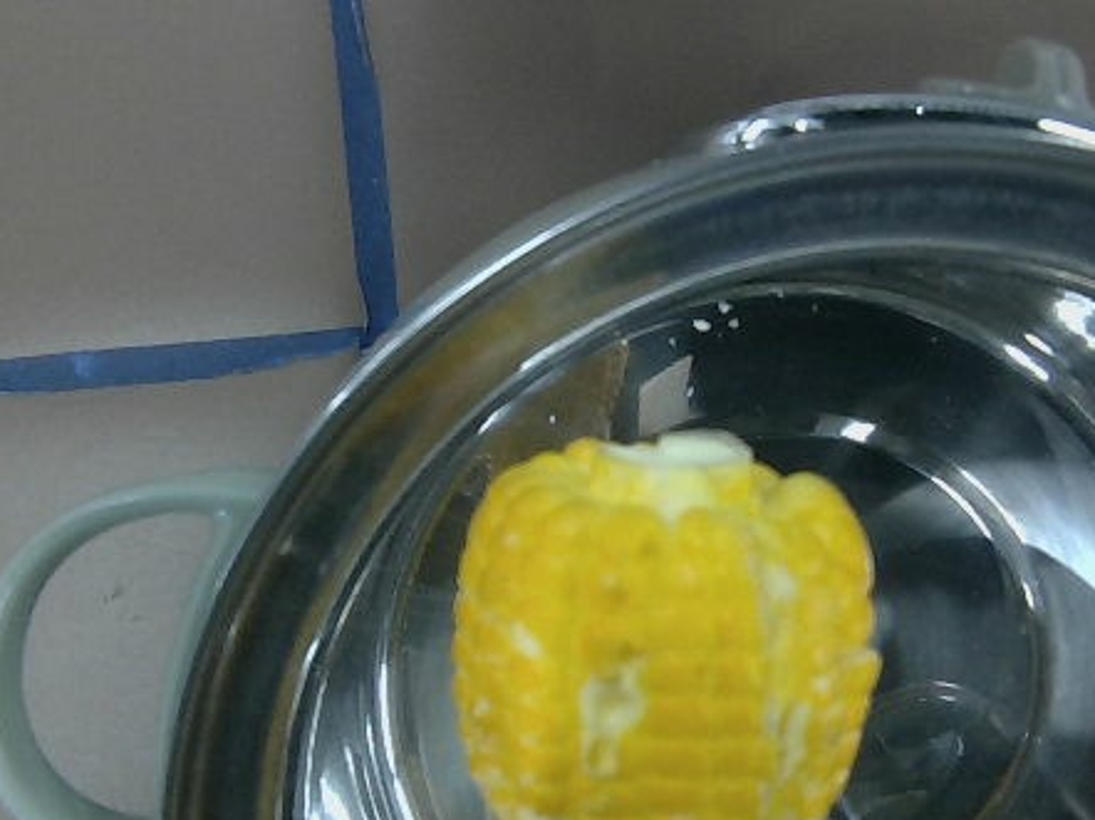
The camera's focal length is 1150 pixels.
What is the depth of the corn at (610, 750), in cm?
14.5
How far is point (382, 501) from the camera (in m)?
0.178
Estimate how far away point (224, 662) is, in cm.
17.5
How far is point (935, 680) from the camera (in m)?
0.282
